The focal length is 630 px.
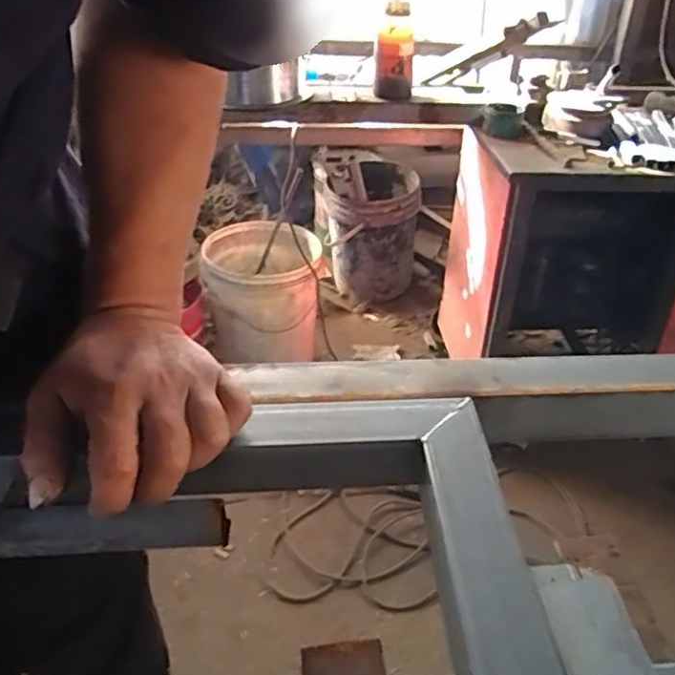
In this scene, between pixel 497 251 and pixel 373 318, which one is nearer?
pixel 497 251

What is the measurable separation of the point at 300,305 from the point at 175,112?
1171 millimetres

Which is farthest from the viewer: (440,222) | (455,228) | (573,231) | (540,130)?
(440,222)

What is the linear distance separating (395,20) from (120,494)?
1.24m

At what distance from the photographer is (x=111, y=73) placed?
0.37 meters

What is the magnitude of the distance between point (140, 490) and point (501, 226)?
1.11 m

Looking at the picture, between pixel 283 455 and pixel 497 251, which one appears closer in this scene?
pixel 283 455

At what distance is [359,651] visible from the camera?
31.7cm

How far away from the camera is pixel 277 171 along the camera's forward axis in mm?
2353

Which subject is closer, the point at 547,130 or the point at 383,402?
the point at 383,402

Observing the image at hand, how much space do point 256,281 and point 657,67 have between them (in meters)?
1.90

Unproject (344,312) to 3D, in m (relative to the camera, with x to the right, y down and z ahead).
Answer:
(0.025, -0.083, 2.072)

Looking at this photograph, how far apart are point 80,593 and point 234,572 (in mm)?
627

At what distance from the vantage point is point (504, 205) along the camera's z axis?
1298 mm

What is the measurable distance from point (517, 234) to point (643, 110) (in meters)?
0.57

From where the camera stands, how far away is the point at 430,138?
1.67m

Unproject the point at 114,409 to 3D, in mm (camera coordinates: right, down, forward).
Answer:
(-116, 37, 340)

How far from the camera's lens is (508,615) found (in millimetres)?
291

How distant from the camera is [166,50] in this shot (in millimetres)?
363

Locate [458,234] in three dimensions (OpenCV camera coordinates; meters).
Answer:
(0.328, -0.279, 1.678)

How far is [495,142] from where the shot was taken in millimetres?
1321

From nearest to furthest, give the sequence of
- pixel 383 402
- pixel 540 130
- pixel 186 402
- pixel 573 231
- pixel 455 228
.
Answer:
pixel 186 402
pixel 383 402
pixel 540 130
pixel 573 231
pixel 455 228

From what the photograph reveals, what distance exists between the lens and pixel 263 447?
0.39 m
